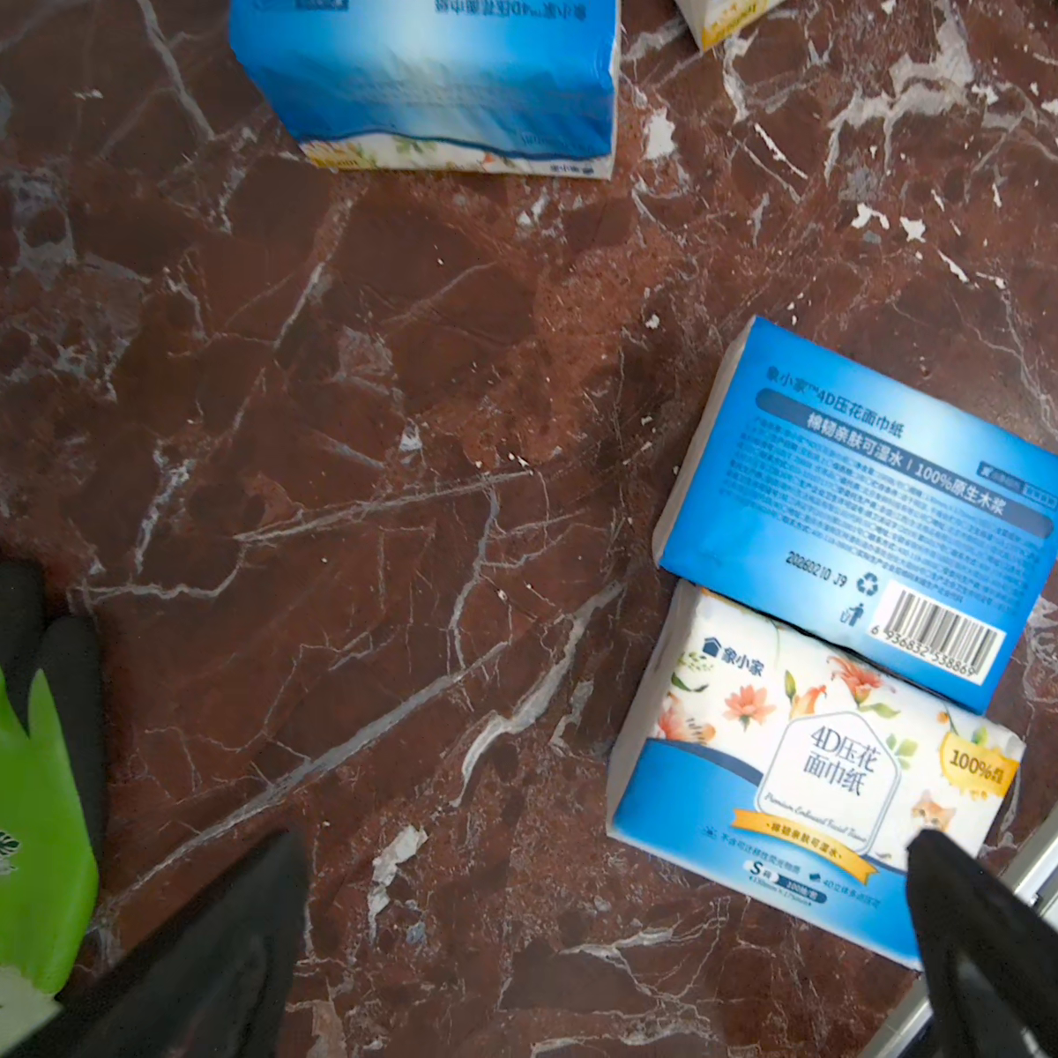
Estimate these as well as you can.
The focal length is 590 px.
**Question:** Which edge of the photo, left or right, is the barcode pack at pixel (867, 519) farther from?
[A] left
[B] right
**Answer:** [A] left

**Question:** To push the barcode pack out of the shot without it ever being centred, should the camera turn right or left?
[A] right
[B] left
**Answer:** [B] left

